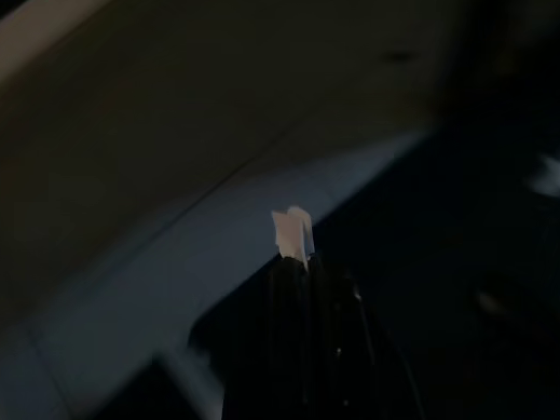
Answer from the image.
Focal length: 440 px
The distance between the camera and pixel (x=171, y=366) comes out to 72.0cm.
The camera sees pixel (x=73, y=271) at a depth of 79.6cm.
Taking depth into account, pixel (x=335, y=118) and pixel (x=73, y=271) are 57.1cm apart.
A straight line from pixel (x=339, y=143) to pixel (x=171, y=366) would be 49.6cm long.
